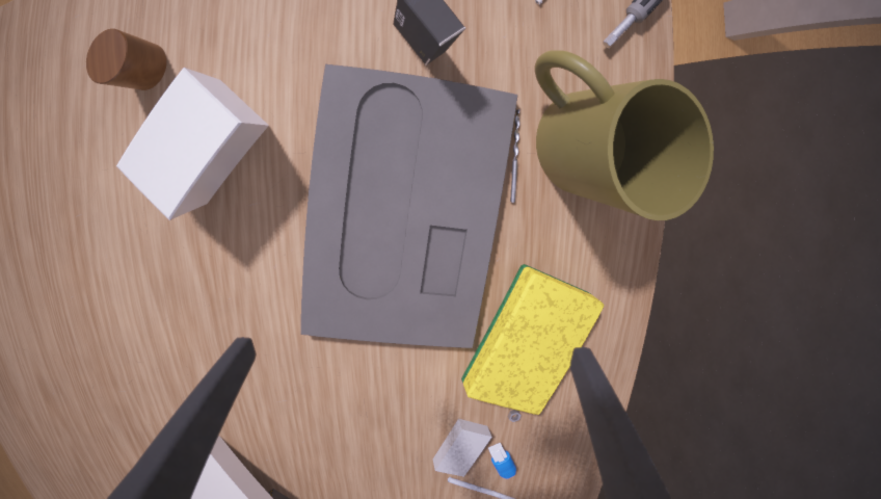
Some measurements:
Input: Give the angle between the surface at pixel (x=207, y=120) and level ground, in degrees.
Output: approximately 0 degrees
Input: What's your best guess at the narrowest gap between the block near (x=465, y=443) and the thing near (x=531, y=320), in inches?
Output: approximately 1.4 inches
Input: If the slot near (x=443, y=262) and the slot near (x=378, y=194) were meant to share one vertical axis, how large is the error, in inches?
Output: approximately 2.4 inches
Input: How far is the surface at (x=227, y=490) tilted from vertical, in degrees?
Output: approximately 67 degrees
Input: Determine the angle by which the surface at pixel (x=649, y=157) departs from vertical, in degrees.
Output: approximately 0 degrees
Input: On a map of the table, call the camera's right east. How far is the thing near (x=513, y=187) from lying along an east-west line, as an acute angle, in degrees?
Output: approximately 88 degrees
